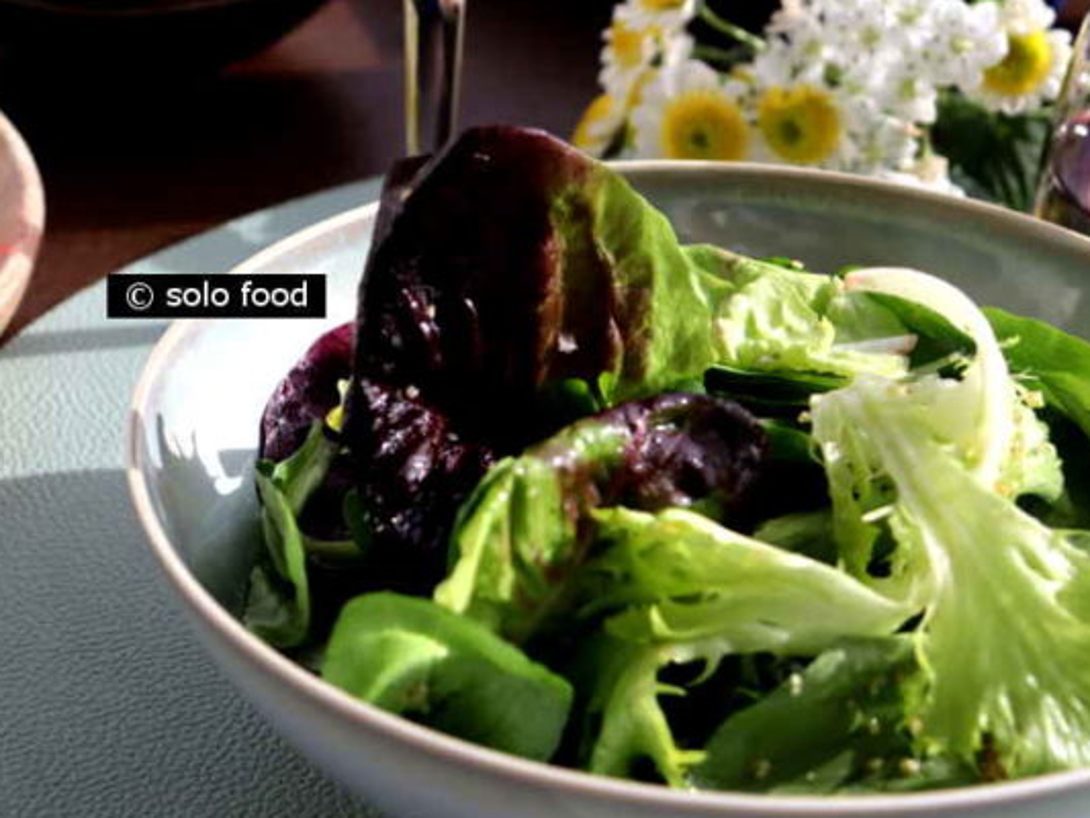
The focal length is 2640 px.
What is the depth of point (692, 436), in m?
0.522
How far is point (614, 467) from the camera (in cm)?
51.2
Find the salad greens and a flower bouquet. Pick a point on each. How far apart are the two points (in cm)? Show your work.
Salad greens: pixel (737, 506), depth ≈ 52.3 cm
Flower bouquet: pixel (833, 60), depth ≈ 71.9 cm
Offset across the image ≈ 11.5 cm
Depth offset = 71.9 - 52.3 = 19.6 cm
Straight-line distance = sqrt(offset across the image^2 + depth offset^2) = sqrt(11.5^2 + 19.6^2) = 22.7 cm
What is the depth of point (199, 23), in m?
0.758
